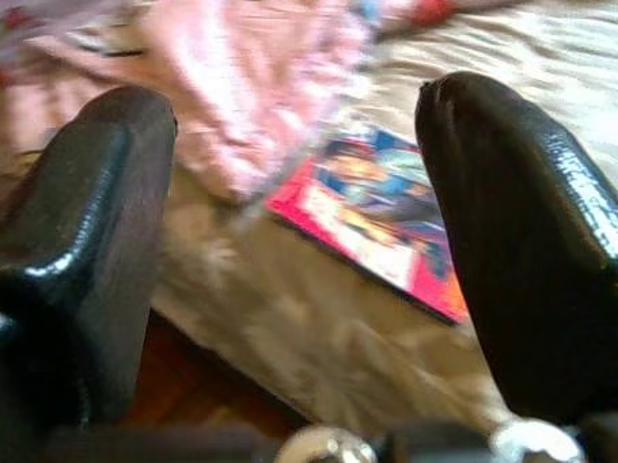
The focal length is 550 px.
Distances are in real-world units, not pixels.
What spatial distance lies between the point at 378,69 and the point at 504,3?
0.202 m

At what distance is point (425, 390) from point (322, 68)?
1.164 feet

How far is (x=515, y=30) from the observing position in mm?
666

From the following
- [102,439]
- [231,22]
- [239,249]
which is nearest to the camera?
[102,439]

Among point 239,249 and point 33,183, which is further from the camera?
point 239,249

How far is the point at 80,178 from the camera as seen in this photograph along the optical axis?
6.2cm

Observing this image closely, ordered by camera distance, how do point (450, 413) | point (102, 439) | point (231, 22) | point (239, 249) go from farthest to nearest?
1. point (231, 22)
2. point (239, 249)
3. point (450, 413)
4. point (102, 439)

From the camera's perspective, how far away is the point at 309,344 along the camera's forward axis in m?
0.507

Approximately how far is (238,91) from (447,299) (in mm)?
305

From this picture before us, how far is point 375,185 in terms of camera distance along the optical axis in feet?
1.709

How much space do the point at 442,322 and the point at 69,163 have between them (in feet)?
1.347

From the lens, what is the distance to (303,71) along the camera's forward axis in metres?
0.599

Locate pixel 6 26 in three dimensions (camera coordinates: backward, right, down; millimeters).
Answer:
(-694, -397, -268)

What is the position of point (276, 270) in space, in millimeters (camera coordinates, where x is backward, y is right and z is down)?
(-508, -31, 35)

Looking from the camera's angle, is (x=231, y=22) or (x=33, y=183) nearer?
(x=33, y=183)

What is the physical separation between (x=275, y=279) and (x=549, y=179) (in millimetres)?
450

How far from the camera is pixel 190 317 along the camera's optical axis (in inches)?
27.04

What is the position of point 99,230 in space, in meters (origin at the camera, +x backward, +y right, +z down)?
(-0.060, -0.023, 0.000)

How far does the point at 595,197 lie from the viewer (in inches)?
2.50

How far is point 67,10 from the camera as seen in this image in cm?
68.8

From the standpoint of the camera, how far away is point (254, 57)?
60.9cm

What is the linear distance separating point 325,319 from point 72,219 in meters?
0.434

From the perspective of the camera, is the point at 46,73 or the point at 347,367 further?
the point at 46,73
